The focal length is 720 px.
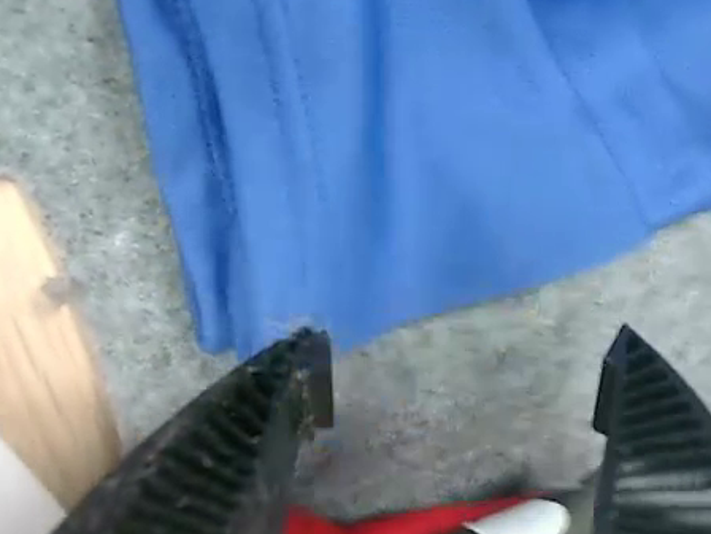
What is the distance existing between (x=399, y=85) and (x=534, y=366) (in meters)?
0.091

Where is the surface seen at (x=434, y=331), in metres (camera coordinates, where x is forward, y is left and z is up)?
(0.190, -0.021, -0.017)

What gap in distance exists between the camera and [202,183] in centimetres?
15.9

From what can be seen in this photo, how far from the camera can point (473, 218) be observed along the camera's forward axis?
0.586ft

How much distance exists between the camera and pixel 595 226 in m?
0.187

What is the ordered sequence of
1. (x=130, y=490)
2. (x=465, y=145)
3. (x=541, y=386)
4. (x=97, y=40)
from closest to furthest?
(x=130, y=490) → (x=97, y=40) → (x=465, y=145) → (x=541, y=386)

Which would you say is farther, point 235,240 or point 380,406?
point 380,406

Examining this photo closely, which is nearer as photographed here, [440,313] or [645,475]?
[645,475]

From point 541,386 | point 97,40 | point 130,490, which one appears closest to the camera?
point 130,490

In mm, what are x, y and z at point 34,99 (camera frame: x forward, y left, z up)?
(146, 64, 33)

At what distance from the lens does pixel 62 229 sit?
6.13 inches

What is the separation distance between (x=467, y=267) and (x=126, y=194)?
0.275 feet

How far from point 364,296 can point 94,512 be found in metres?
0.097

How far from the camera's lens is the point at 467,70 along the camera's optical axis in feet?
0.549

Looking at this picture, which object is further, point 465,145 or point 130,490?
point 465,145

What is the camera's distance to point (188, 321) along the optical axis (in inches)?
6.66

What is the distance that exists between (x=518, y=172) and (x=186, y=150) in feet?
0.261

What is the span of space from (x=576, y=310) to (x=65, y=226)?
5.29 inches

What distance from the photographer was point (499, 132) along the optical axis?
0.174 metres

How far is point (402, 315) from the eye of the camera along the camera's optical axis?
183 mm

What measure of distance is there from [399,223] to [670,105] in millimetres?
79

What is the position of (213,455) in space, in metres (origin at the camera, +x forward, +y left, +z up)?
(0.099, 0.019, -0.025)

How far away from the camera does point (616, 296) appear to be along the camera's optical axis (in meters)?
0.205
